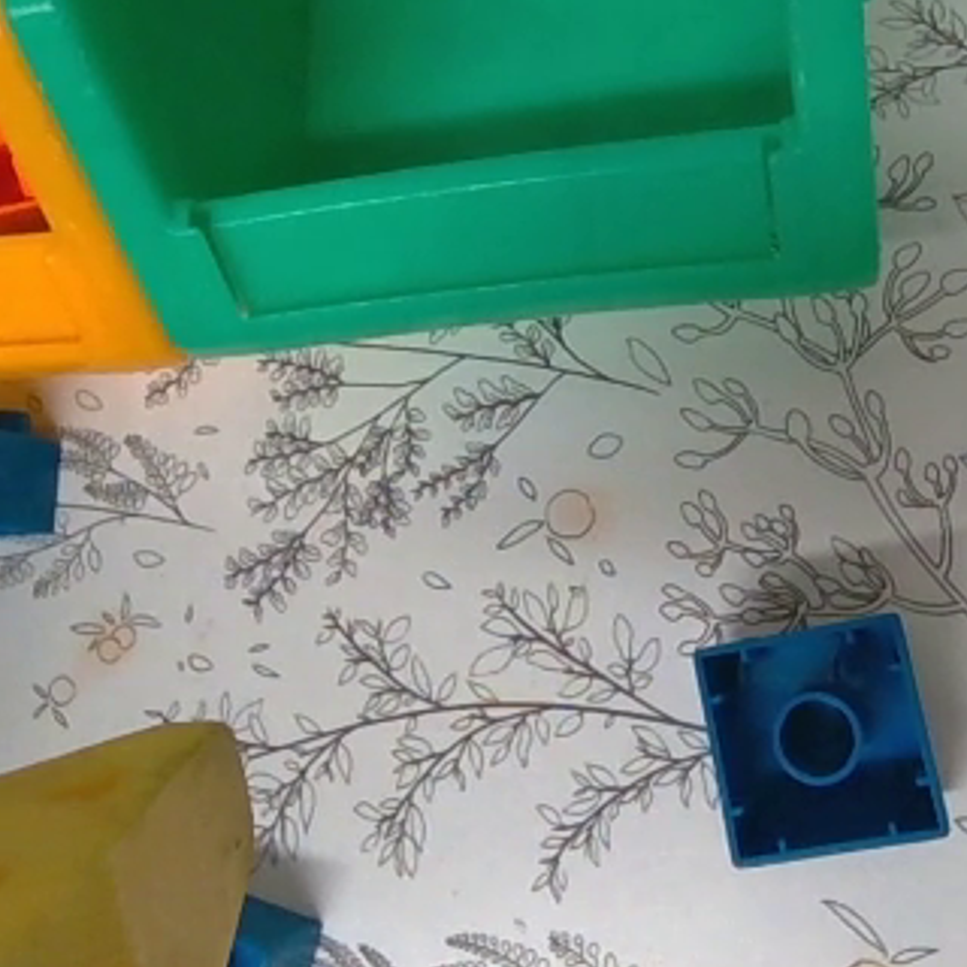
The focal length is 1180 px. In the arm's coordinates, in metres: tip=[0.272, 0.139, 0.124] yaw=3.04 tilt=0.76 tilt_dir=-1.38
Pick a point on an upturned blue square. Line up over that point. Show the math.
Upturned blue square: at (823, 732)
Going straight down, the gripper lands at: (777, 718)
Error right in the picture: about 0.007 m
Error up in the picture: about -0.002 m
Picture right, in the arm's axes = (cos(yaw), sin(yaw)) = (cos(3.04), sin(3.04)) = (-0.995, 0.101)
Picture up, in the arm's axes = (-sin(yaw), cos(yaw)) = (-0.101, -0.995)
Move = error right * picture right + error up * picture up = 0.007 * (-0.995, 0.101) + (-0.002) * (-0.101, -0.995) = (-0.007, 0.003) m
Goal = tip + move = (0.272, 0.139) + (-0.007, 0.003) = (0.265, 0.142) m
Distance to move = sqrt((-0.007)^2 + 0.003^2) = 0.008 m
Lined up already (within 0.02 m)? 0.008 < 0.02, so yes
